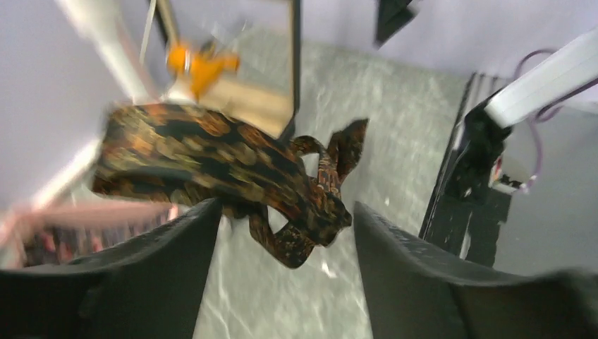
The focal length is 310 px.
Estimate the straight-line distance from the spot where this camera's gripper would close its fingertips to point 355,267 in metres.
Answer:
0.416

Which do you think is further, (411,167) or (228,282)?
(411,167)

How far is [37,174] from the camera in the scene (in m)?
0.588

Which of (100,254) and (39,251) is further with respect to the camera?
(39,251)

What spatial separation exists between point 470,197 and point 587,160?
26.9cm

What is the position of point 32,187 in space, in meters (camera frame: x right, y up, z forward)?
(-0.521, -0.032, 0.590)

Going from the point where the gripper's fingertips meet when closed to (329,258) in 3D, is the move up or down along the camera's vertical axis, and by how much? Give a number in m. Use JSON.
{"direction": "down", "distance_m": 0.136}

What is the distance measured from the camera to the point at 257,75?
0.817 meters

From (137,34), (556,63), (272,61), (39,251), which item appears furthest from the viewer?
(272,61)

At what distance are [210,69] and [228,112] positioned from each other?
0.356 meters

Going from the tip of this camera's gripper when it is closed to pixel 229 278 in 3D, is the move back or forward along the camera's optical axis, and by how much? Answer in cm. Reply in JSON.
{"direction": "forward", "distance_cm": 37.4}

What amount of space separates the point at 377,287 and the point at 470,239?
1.706 feet

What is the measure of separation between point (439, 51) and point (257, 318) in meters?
0.747

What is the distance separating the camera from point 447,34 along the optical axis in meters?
0.732

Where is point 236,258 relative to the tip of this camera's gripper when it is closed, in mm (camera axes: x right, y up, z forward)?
(-104, -138, 394)

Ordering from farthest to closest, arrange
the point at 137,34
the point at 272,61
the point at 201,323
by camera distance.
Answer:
the point at 272,61, the point at 137,34, the point at 201,323

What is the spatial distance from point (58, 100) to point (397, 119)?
0.700m

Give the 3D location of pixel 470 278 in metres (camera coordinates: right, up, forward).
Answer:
(0.035, -0.022, 0.061)

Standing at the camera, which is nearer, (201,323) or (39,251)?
(201,323)

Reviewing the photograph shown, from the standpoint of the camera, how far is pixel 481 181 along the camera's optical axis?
591 mm

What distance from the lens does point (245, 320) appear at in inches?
19.13

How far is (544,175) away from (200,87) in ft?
2.161

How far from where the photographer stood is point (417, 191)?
59.7cm

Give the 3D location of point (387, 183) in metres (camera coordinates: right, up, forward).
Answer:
(0.179, -0.025, 0.611)

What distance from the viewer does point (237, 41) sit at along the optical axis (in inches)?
35.85

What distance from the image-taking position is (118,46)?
235 millimetres

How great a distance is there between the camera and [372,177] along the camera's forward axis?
0.621 metres
